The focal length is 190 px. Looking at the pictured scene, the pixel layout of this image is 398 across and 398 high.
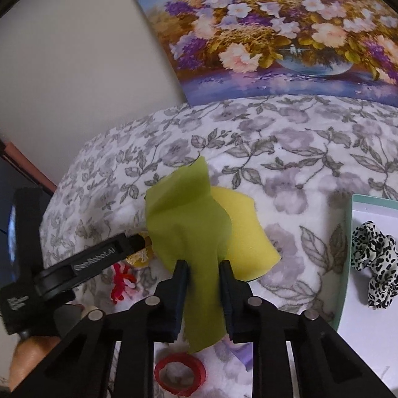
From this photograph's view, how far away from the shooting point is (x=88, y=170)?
0.486 metres

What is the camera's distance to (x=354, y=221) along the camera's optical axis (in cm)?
16.0

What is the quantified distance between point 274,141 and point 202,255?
0.214m

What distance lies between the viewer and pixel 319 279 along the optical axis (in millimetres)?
151

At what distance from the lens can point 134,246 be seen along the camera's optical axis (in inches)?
7.66

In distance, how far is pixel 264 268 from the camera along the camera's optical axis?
15.1 cm

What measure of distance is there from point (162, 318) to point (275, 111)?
0.367 metres

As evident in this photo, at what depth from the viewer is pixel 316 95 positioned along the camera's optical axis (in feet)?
0.990

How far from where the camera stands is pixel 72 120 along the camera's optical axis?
0.616 meters

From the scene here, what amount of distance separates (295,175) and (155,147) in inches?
11.24

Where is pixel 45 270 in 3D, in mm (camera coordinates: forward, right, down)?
(88, -103, 45)

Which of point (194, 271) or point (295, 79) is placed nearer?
point (194, 271)

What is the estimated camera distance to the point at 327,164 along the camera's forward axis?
0.705ft

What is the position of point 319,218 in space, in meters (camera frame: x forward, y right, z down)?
(0.185, 0.139, 0.020)

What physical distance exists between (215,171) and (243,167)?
4.2cm

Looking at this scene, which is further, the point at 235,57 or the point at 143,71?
the point at 143,71
